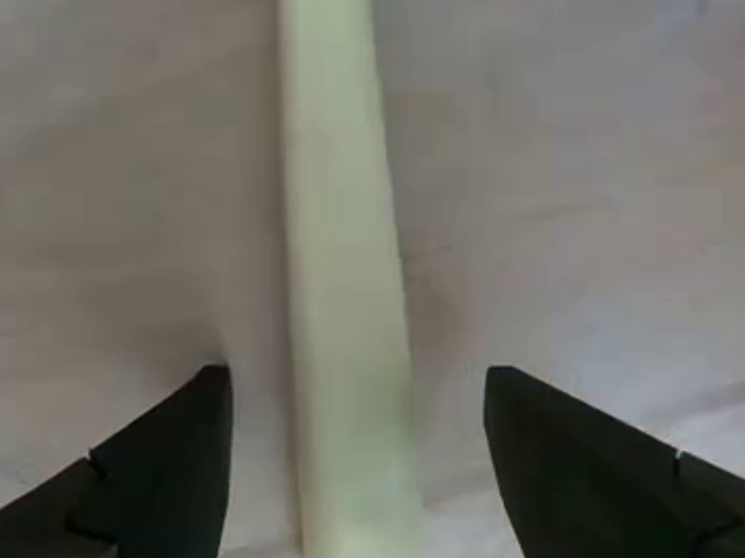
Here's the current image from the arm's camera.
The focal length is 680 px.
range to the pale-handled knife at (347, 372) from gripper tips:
0.008 metres
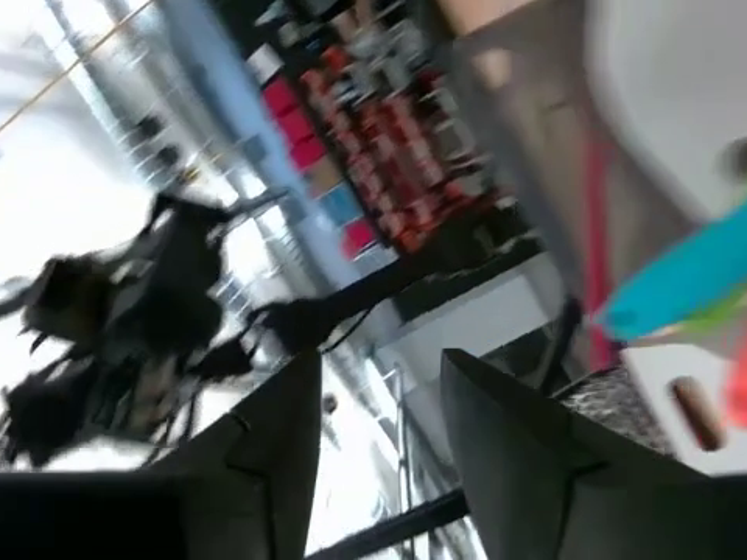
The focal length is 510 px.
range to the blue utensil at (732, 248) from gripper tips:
0.094 metres
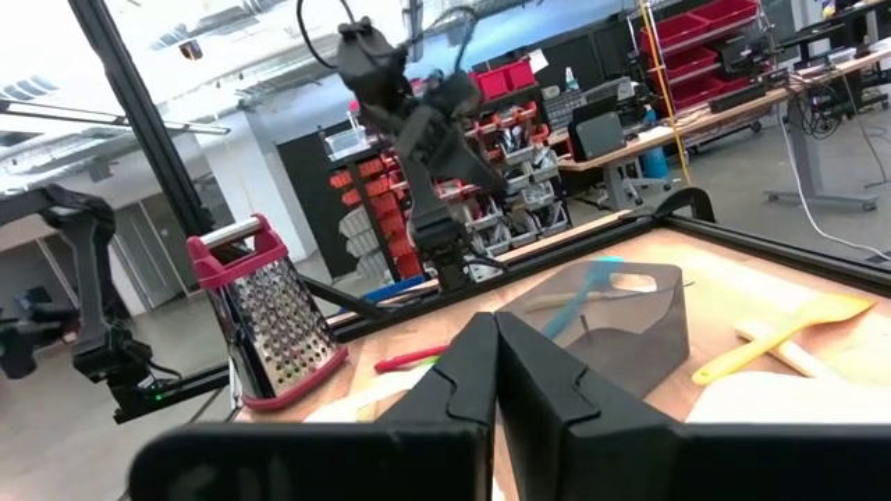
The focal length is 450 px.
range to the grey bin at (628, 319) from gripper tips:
0.409 metres
